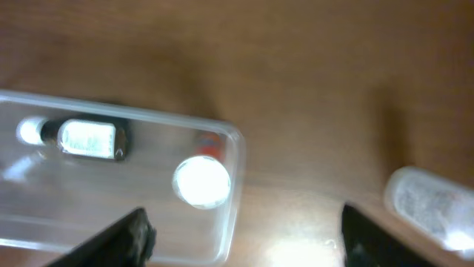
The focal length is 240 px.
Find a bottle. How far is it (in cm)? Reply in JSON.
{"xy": [87, 136], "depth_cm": 25.0}
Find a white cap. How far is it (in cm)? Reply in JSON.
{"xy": [30, 125], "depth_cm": 25.9}
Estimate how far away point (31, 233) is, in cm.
30.9
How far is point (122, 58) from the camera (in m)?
0.272
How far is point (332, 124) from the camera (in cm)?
28.2
